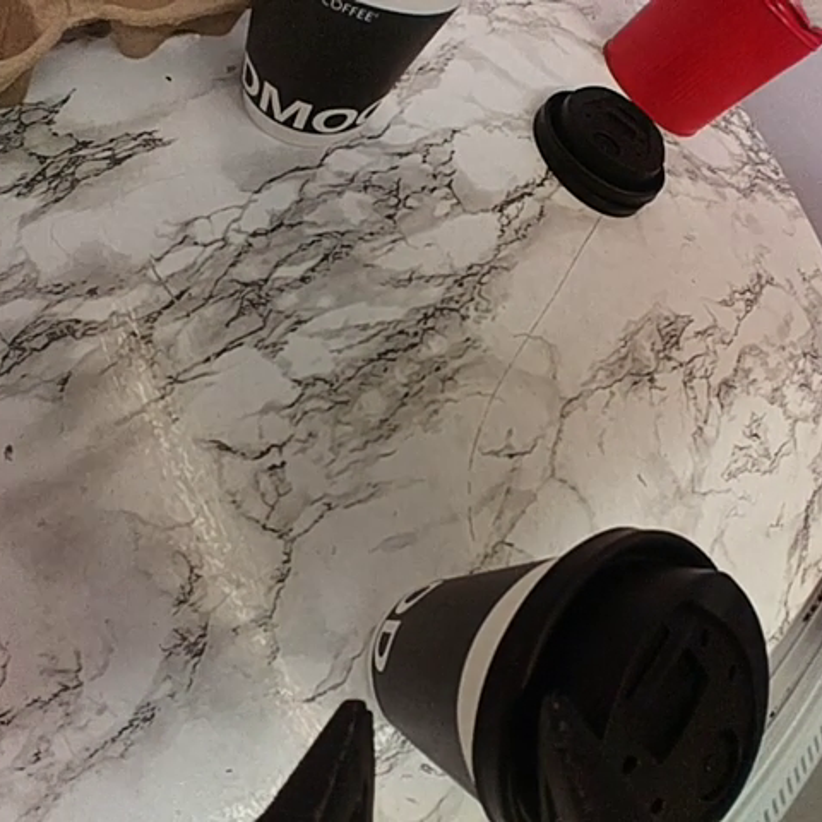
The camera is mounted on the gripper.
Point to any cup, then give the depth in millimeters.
(576, 687), 97 millimeters
